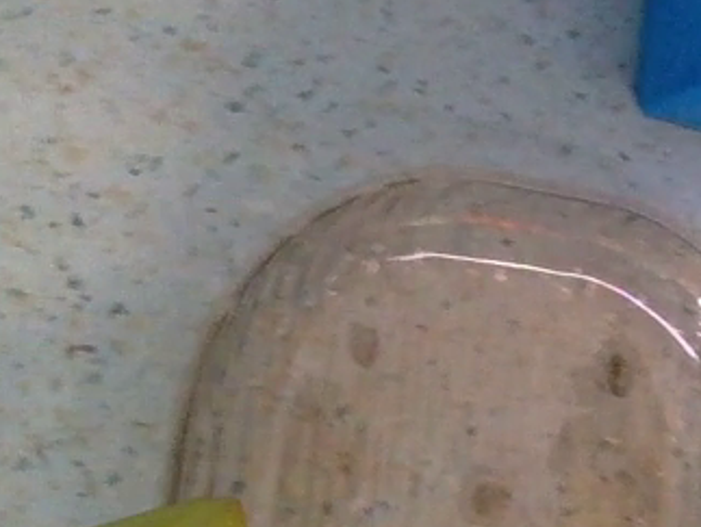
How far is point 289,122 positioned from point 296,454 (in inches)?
2.86

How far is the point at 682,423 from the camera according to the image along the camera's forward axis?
20.9cm

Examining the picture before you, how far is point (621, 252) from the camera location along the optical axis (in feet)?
0.684

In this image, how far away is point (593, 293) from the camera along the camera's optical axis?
206mm

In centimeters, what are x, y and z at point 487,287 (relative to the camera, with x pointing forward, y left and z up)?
(20.0, -3.3, -0.6)

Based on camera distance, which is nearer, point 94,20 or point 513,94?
point 94,20

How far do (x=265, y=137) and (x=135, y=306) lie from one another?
0.045m

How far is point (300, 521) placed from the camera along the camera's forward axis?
0.610 ft

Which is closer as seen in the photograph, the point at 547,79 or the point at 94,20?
the point at 94,20

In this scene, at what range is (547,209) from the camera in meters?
0.205

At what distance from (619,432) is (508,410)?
31 millimetres

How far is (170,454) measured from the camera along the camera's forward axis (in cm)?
18.1

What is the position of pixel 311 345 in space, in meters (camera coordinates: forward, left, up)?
(0.189, 0.008, -0.018)

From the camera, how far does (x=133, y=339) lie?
0.595ft

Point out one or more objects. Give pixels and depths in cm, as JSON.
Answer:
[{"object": "plate", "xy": [485, 478], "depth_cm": 19.6}]

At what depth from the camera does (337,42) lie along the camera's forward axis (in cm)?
19.6

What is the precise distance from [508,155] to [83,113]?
0.095m
